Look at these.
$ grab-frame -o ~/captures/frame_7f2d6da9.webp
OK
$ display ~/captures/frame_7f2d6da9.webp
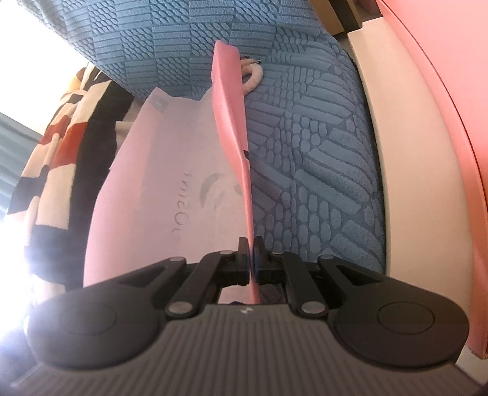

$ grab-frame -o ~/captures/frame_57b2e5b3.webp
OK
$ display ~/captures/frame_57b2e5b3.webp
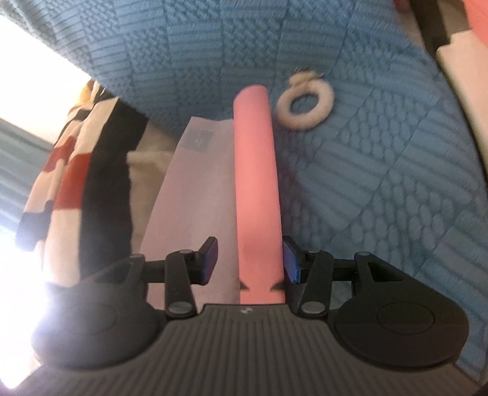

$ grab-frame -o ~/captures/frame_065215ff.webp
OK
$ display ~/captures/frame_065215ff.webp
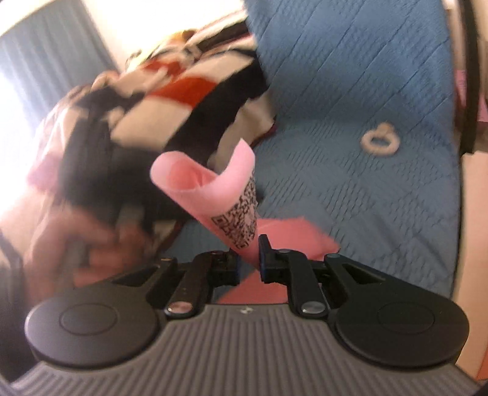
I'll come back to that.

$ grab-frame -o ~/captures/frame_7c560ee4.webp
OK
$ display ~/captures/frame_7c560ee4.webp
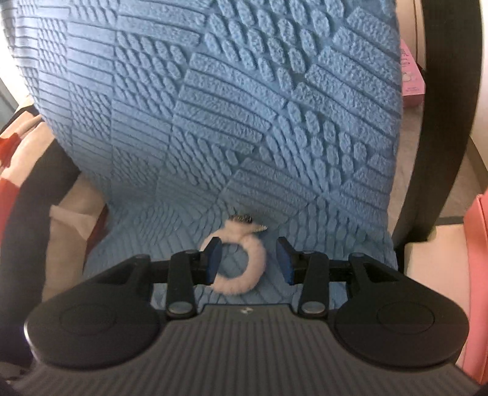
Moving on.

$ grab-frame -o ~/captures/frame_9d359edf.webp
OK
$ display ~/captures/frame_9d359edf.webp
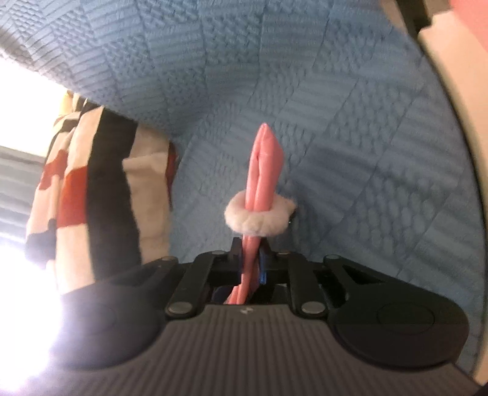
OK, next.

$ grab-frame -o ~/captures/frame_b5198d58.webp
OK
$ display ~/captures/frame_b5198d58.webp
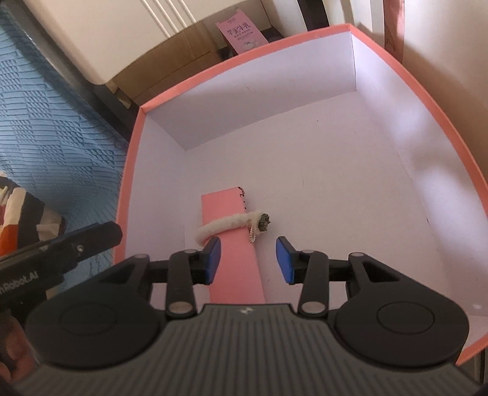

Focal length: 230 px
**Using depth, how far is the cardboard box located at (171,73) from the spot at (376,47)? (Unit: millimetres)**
About 847 mm.

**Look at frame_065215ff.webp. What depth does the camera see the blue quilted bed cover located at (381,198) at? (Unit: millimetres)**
About 242 mm.

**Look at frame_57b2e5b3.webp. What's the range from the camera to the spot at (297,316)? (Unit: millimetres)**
About 56 mm.

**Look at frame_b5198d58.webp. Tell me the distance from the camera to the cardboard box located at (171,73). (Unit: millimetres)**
About 806 mm.

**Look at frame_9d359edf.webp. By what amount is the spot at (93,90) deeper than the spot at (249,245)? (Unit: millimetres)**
About 117 mm.

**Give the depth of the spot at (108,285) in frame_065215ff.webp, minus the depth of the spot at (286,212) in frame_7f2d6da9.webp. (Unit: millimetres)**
-111 mm.

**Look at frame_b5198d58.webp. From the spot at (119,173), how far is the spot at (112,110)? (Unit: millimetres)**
About 139 mm.

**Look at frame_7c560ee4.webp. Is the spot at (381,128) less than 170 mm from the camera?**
Yes.

